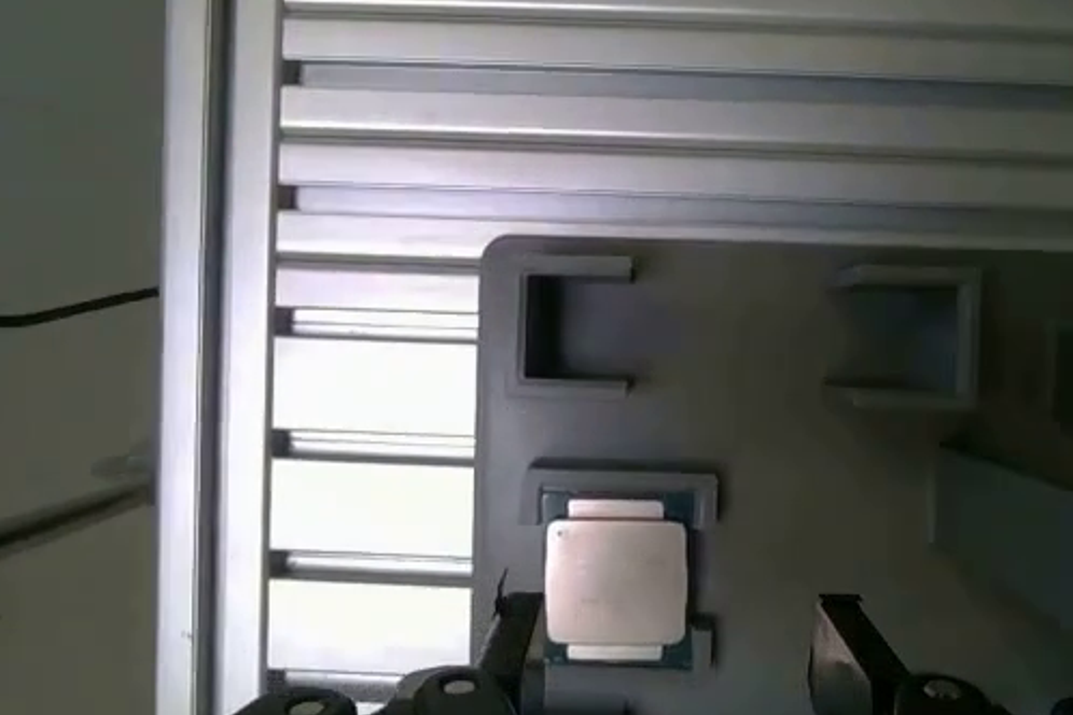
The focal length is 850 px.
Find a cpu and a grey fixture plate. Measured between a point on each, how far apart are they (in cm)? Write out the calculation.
Cpu: at (617, 586), depth ≈ 25.3 cm
Grey fixture plate: at (785, 485), depth ≈ 26.6 cm
Gap in the image plane ≈ 6.0 cm
Depth gap = 26.6 - 25.3 = 1.3 cm
Straight-line distance = sqrt(gap in the image plane^2 + depth gap^2) = sqrt(6.0^2 + 1.3^2) = 6.1 cm
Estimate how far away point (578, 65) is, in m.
0.270
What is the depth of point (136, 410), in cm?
111.6
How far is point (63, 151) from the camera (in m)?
1.105
